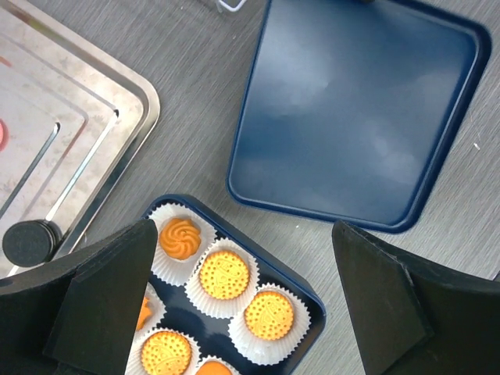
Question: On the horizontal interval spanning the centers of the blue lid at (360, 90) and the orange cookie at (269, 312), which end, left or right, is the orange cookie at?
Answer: Left

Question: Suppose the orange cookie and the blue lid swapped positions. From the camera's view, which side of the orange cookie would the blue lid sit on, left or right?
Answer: Left

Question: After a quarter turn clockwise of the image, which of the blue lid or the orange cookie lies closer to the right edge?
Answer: The blue lid

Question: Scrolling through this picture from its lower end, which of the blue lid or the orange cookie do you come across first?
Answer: The orange cookie

